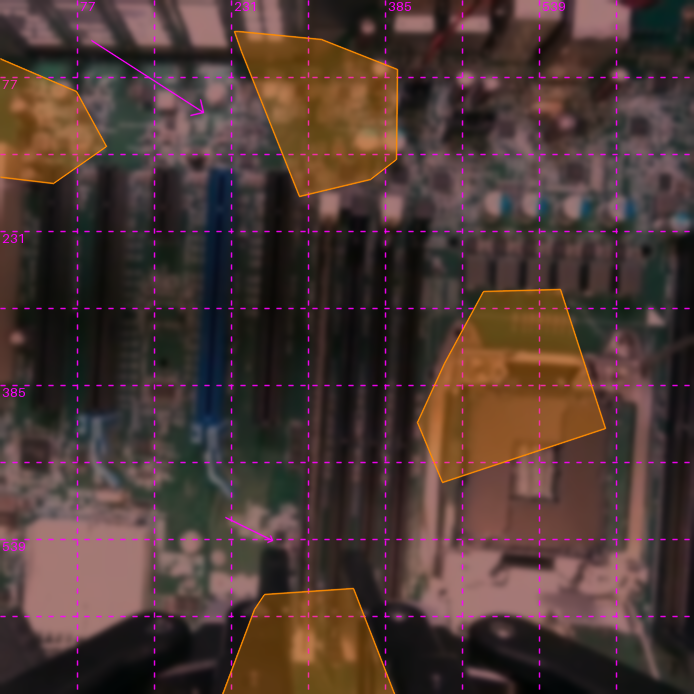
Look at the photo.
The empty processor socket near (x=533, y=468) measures 5 cm across.
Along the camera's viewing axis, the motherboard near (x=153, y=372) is 21 cm out.
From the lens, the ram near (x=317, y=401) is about 21 cm away.
